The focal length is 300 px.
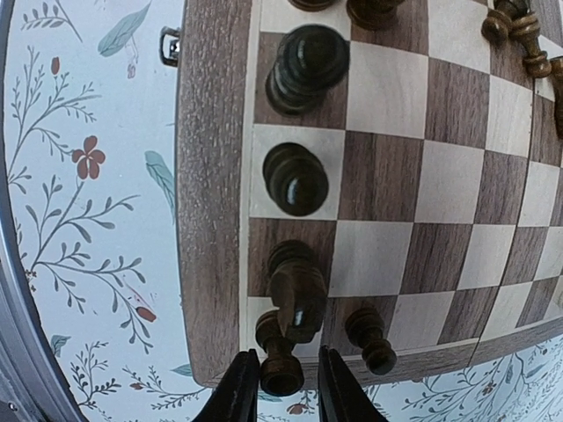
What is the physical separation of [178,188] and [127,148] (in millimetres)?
40

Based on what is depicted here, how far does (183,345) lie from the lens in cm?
14.0

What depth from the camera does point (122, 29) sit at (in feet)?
0.326

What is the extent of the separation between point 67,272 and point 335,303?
0.132 m

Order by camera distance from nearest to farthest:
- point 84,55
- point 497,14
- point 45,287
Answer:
point 497,14
point 84,55
point 45,287

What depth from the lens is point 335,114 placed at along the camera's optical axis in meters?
0.092

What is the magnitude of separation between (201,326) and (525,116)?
0.531 ft

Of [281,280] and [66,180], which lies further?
[66,180]

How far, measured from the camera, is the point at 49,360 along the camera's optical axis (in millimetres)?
139

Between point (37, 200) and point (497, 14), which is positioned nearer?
point (497, 14)

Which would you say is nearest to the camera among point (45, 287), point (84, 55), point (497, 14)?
point (497, 14)

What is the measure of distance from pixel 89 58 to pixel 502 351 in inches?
10.35

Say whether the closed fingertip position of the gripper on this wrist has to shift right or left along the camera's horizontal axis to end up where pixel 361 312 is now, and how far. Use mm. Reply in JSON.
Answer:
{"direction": "right", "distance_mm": 29}

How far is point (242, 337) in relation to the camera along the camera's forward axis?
0.365 feet

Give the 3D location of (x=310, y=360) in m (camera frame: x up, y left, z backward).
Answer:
(-0.065, -0.012, -0.117)

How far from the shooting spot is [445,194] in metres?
0.102

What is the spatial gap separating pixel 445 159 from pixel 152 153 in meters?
0.115

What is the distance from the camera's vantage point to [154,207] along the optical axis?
0.120 metres

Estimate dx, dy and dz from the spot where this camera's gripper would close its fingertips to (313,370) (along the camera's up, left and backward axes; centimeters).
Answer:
(-1.9, -1.2, -2.5)

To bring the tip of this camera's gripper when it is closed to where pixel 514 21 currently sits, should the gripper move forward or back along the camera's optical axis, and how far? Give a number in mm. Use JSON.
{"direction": "back", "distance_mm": 17}

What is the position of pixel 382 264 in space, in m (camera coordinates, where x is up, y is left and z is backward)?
(-0.021, -0.037, -0.107)

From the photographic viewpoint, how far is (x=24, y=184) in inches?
4.39

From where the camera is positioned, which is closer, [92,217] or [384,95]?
[384,95]

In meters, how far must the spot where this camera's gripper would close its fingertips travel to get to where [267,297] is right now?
0.025

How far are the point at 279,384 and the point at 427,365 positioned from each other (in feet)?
0.294

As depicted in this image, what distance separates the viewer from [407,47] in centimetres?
8.7

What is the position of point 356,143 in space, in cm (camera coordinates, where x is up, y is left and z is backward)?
(2.1, -2.4, -9.5)
